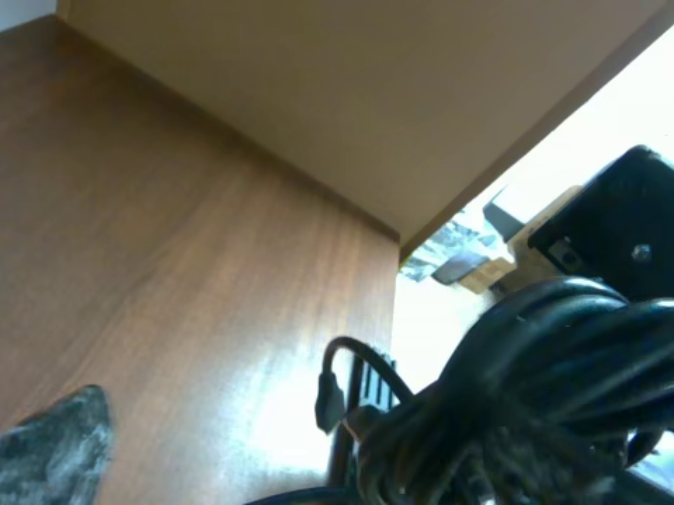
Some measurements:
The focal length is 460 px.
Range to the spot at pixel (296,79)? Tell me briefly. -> The scene depth at the spot at pixel (296,79) is 83.5cm.
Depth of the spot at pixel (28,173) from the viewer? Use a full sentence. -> Along the camera's viewing axis, the spot at pixel (28,173) is 57.0cm out.
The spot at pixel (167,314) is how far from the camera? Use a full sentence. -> The camera sees the spot at pixel (167,314) at a depth of 56.2cm.
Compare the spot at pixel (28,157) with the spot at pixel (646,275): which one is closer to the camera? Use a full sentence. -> Weighing the spot at pixel (28,157) against the spot at pixel (646,275) for camera distance, the nearer is the spot at pixel (646,275).
